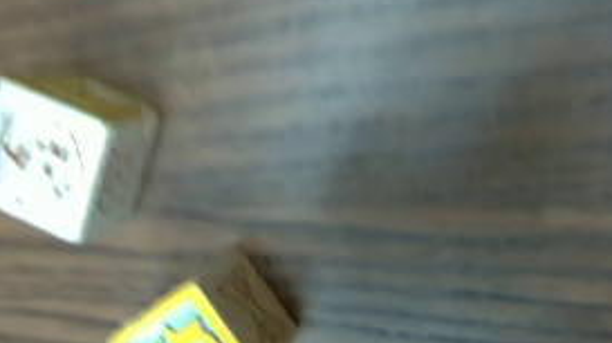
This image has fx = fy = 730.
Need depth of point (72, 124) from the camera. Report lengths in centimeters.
around 16.2 cm
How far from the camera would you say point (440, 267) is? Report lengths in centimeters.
around 17.9 cm
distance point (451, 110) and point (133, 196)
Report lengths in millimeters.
around 84 mm
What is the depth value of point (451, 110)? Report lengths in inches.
around 6.7 in
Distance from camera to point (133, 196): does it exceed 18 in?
no
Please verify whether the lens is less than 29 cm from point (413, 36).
yes
